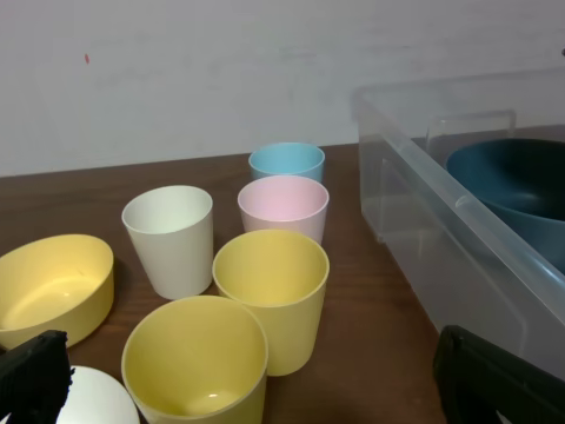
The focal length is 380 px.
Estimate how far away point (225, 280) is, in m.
0.266
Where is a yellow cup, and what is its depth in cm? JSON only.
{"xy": [271, 265], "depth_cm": 29.4}
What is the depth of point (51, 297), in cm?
36.3
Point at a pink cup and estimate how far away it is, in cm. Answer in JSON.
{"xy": [284, 200], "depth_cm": 35.6}
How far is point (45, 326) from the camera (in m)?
0.277
